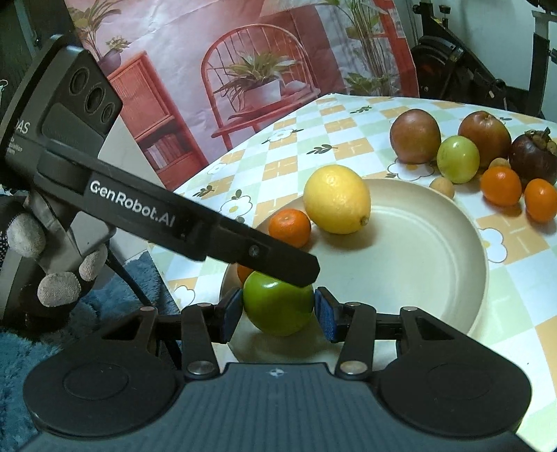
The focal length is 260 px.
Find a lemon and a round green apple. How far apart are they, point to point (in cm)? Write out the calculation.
Lemon: pixel (337, 200), depth ≈ 19.0 cm
Round green apple: pixel (457, 154), depth ≈ 18.8 cm
Difference across the image ≈ 12.7 cm
Depth difference = 19.0 − 18.8 = 0.2 cm
Total distance = √(difference across the image² + depth difference²) = √(12.7² + 0.2²) = 12.7 cm
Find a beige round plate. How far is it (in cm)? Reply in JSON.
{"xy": [418, 253], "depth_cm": 17.6}
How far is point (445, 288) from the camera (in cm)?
14.6
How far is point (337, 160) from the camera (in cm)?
32.7
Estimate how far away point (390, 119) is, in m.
0.369
